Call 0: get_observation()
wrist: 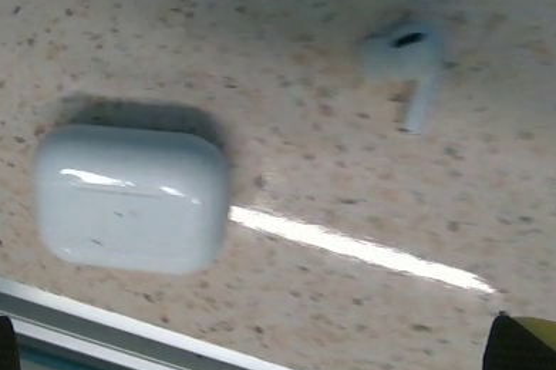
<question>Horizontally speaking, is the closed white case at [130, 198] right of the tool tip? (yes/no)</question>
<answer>No</answer>
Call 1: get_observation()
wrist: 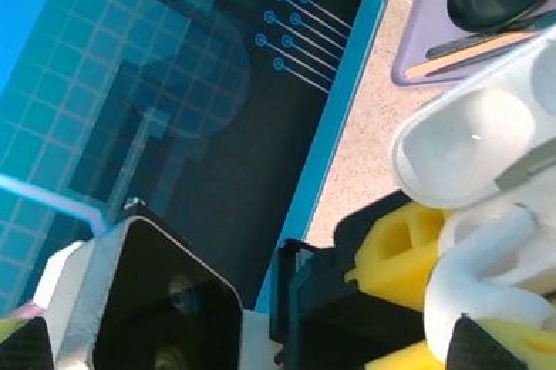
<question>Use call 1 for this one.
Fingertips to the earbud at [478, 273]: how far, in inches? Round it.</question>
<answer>2 inches</answer>
